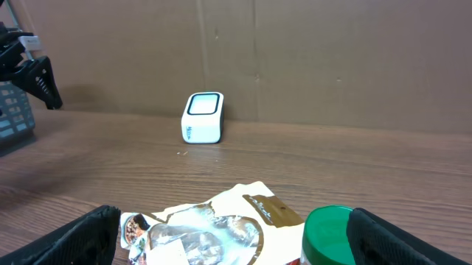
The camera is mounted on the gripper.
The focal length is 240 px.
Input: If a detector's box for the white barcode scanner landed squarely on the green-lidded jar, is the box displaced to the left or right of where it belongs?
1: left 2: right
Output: 2
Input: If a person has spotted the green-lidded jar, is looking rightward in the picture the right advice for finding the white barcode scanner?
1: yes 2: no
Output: 2
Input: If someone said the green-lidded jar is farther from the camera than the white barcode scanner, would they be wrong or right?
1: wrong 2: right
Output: 1
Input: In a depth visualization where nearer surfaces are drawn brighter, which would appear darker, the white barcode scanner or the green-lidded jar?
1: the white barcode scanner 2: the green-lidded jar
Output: 1
